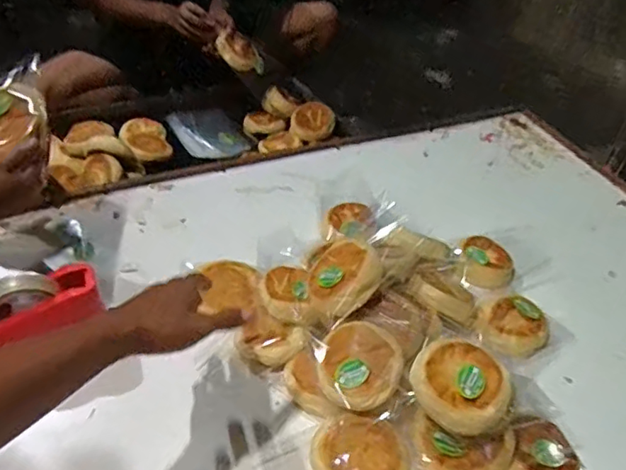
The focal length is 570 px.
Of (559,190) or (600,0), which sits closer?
(559,190)

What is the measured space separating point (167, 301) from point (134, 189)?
0.55 meters

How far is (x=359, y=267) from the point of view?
0.70 metres

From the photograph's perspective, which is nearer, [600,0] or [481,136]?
[481,136]

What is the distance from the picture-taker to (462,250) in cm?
85.6

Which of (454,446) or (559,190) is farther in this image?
(559,190)

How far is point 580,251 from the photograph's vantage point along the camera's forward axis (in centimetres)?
95.5

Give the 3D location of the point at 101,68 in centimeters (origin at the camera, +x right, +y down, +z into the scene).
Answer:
(-50.0, -39.5, 134.2)

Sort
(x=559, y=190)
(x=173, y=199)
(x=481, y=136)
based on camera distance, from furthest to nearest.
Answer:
(x=481, y=136)
(x=559, y=190)
(x=173, y=199)

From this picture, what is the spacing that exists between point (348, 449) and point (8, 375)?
36.4 cm

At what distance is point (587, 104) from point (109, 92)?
1760 millimetres

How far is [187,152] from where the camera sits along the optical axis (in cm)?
128.1

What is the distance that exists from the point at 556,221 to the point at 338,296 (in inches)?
20.54

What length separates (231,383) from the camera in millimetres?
692

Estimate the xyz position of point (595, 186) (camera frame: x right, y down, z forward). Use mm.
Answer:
(551, -94, 1103)

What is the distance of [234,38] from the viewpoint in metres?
1.32

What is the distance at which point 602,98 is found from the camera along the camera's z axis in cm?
213.9

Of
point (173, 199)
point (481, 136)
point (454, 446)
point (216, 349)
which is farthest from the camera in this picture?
point (481, 136)

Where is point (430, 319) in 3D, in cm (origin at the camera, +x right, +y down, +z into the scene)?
(15.3, 11.0, 73.8)

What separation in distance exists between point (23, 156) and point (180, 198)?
295 mm

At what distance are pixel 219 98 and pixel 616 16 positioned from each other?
1530mm

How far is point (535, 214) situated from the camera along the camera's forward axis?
3.330 feet

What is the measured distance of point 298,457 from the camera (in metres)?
0.62
